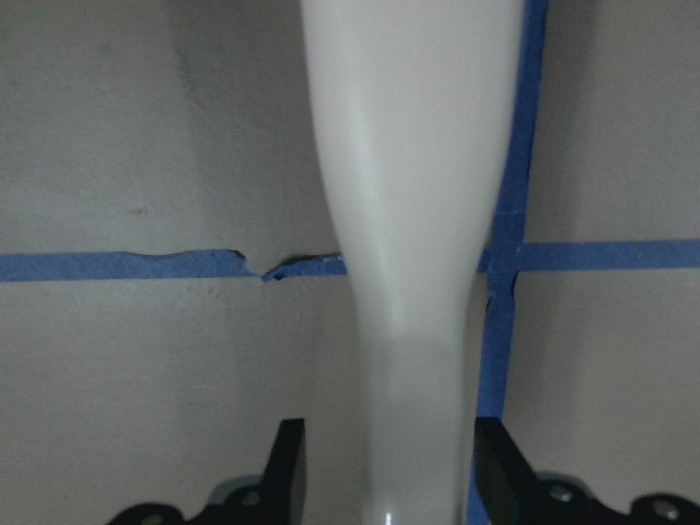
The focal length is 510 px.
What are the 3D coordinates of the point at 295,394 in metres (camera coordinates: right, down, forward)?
(-0.023, 0.050, 0.188)

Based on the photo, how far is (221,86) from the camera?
5.56 inches

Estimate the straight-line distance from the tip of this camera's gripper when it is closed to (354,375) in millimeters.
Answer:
32

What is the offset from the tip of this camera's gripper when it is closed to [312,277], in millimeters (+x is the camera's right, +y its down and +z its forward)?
(-25, -54, 7)

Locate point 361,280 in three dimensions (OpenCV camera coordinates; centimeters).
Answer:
(0.1, 0.5, 11.4)

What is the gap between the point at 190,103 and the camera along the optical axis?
143 millimetres

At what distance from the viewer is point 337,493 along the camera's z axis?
0.689ft

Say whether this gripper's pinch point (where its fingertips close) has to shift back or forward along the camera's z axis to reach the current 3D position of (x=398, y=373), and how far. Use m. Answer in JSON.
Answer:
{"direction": "back", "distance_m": 0.045}

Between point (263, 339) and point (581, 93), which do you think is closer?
point (581, 93)

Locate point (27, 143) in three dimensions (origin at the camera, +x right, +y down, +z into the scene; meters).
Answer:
(-0.098, -0.034, 0.150)

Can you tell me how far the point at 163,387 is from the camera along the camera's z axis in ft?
0.62

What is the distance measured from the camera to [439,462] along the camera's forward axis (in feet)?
0.42

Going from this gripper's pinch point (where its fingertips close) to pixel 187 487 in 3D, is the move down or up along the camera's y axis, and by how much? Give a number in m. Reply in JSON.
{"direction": "down", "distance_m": 0.035}

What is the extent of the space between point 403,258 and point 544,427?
0.12 meters

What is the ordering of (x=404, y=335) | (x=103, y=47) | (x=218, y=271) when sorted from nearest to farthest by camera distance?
1. (x=404, y=335)
2. (x=103, y=47)
3. (x=218, y=271)

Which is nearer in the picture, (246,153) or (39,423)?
(246,153)

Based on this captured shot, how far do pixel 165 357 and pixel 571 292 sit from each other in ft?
0.47

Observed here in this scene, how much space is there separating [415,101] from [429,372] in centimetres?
5.9

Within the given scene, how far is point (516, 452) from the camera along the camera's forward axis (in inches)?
5.08

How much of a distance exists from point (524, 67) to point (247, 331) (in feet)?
0.40

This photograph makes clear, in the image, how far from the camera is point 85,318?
176 mm

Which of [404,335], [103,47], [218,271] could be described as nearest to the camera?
[404,335]

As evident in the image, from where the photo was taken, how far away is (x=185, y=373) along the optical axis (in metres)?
0.18

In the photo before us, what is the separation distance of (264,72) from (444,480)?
0.12 meters

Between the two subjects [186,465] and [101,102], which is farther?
[186,465]

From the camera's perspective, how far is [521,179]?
0.492 ft

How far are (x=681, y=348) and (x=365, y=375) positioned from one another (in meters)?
0.12
